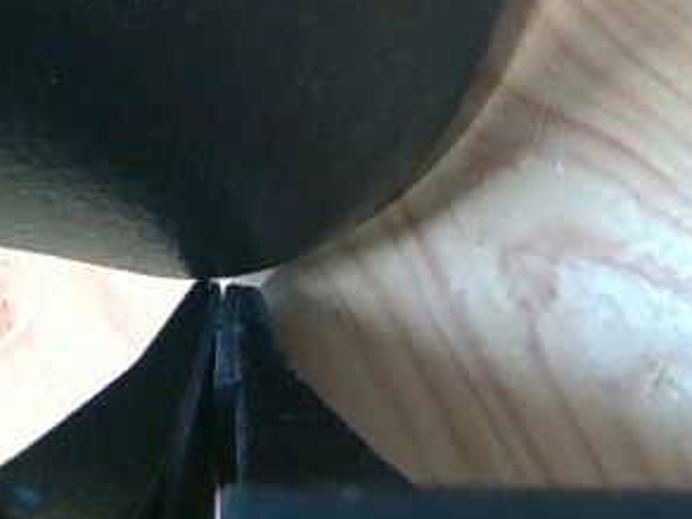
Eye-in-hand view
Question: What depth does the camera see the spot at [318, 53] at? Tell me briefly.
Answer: Estimated at 100 millimetres.

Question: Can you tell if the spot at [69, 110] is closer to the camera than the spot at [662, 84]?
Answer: yes

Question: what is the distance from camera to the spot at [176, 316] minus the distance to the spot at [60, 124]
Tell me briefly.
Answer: Estimated 35 millimetres.

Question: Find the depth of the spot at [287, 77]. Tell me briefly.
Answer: I'd estimate 100 millimetres.

